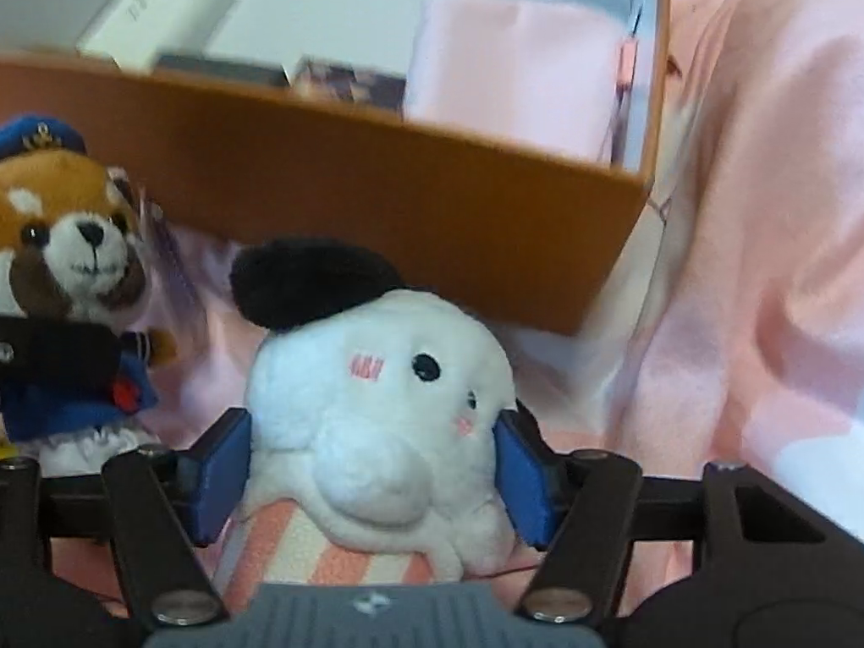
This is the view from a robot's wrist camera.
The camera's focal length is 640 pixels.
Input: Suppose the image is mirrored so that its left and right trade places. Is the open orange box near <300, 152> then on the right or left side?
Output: Right
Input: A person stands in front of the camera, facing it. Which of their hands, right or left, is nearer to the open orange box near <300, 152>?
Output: Right
